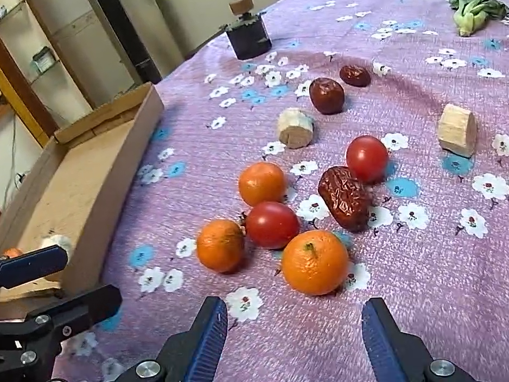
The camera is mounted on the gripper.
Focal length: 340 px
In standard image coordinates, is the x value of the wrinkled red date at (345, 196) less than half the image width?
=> no
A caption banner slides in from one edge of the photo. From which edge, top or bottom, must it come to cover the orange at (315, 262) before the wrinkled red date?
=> bottom
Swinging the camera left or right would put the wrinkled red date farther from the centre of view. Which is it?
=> left
